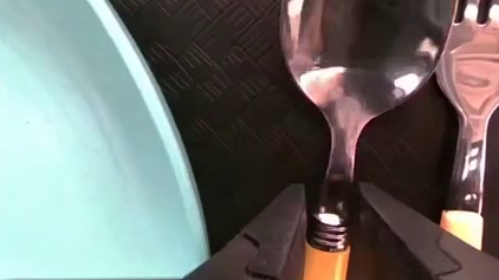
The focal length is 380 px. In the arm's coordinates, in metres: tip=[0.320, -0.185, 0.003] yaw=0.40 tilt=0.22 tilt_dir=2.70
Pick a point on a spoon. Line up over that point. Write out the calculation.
Spoon: at (373, 2)
Where the gripper would land: (335, 199)
Offset right in the picture ~ 0.008 m
Offset up in the picture ~ 0.053 m
Picture right, in the arm's axes = (cos(yaw), sin(yaw)) = (cos(0.40), sin(0.40)) = (0.921, 0.389)
Picture up, in the arm's axes = (-sin(yaw), cos(yaw)) = (-0.389, 0.921)
Move = offset right * picture right + offset up * picture up = 0.008 * (0.921, 0.389) + 0.053 * (-0.389, 0.921) = (-0.013, 0.052) m
Goal = tip + move = (0.320, -0.185) + (-0.013, 0.052) = (0.307, -0.133) m
Length of the move = sqrt((-0.013)**2 + 0.052**2) = 0.054 m
Lined up before moving (within 0.02 m)? 0.054 >= 0.02, so no
